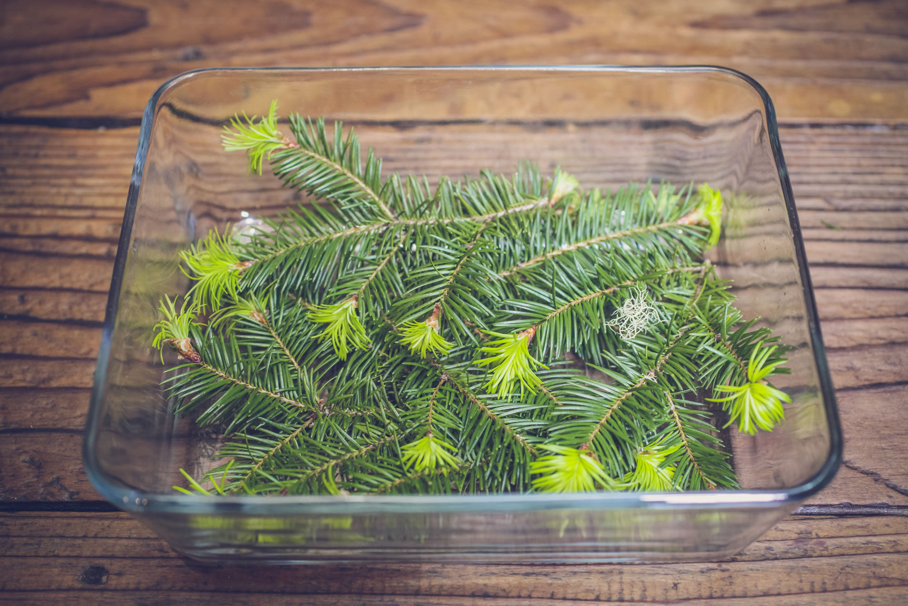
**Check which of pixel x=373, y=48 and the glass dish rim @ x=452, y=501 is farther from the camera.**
Farther: pixel x=373, y=48

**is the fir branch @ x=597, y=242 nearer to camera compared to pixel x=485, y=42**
Yes

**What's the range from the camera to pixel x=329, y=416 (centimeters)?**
Maybe 25.6cm.

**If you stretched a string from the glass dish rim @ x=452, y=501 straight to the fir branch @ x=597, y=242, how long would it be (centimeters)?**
Straight line: 11.0cm.

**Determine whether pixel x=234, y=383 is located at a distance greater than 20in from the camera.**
No

